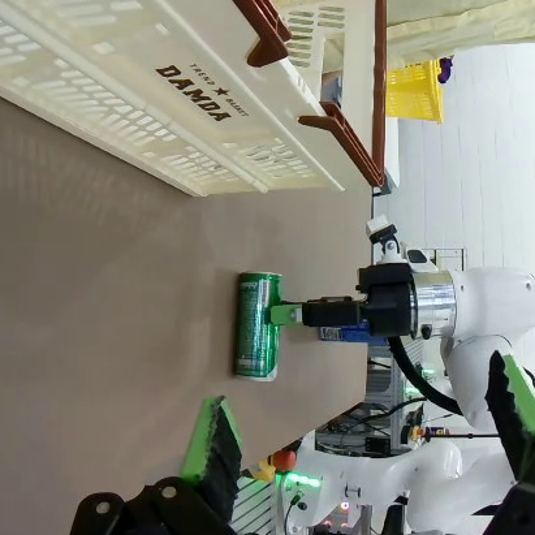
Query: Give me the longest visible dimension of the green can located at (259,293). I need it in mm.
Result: 132 mm
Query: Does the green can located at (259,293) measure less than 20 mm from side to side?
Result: nope
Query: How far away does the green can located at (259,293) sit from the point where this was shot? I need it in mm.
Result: 570 mm
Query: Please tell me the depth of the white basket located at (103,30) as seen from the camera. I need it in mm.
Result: 198 mm
